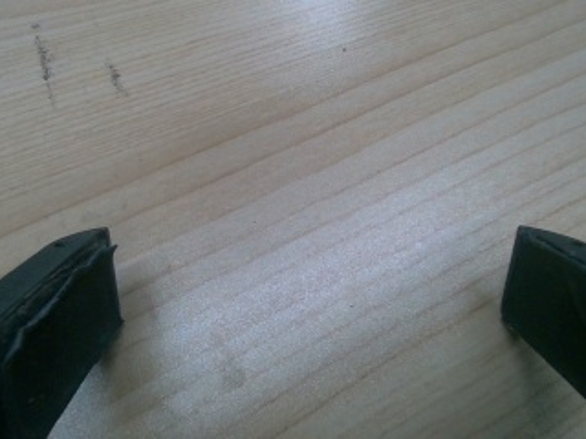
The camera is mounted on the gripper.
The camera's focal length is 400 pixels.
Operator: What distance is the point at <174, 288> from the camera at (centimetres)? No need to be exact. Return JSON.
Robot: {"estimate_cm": 10}
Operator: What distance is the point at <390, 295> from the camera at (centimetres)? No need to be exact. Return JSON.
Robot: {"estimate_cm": 10}
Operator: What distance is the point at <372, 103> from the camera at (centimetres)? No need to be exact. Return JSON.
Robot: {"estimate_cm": 13}
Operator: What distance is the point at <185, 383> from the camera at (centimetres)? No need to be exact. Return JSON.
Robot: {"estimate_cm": 9}
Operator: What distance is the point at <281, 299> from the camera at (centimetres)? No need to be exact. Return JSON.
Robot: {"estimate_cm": 10}
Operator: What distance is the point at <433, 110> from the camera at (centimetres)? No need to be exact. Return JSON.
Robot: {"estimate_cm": 13}
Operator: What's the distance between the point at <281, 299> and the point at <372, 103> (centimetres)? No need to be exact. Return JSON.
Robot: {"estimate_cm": 7}
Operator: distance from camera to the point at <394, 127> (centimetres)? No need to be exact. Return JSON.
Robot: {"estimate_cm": 12}
